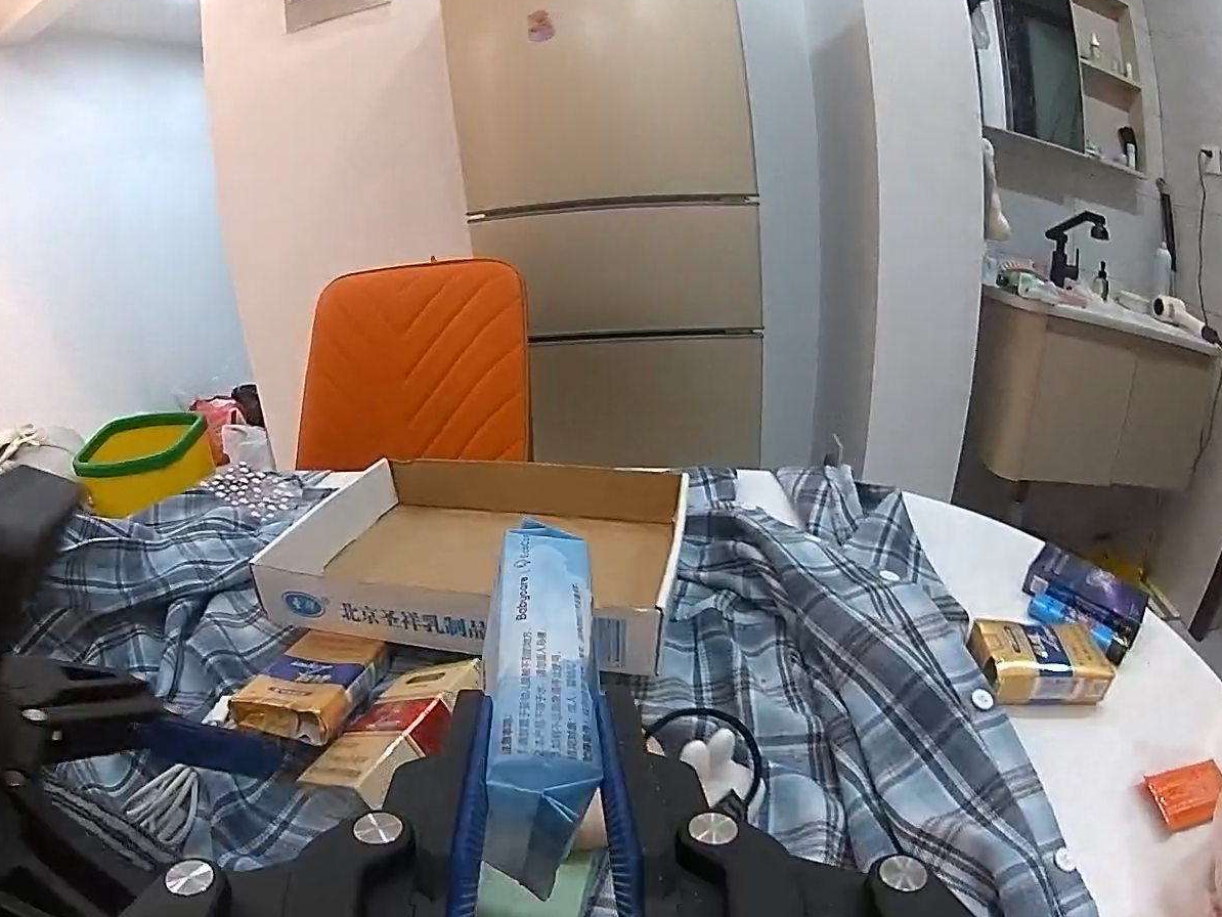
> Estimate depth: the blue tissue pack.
Approx. 119 mm.
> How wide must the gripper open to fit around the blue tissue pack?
Approx. 18 mm.
